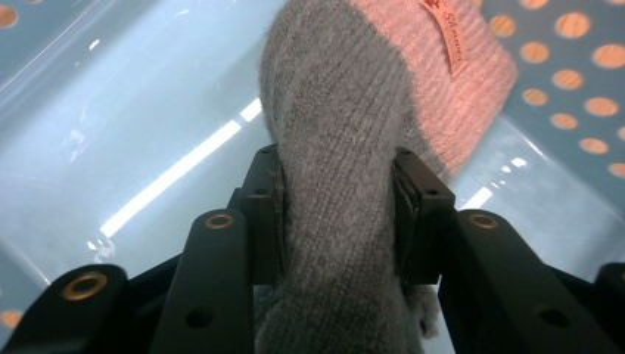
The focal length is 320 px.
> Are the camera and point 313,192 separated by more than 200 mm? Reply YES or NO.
NO
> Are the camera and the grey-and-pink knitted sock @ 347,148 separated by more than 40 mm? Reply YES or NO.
YES
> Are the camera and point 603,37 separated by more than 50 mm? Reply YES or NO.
YES
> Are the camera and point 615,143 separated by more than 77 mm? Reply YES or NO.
YES
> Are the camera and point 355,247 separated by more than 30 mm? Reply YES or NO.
YES
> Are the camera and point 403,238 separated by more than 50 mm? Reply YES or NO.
YES
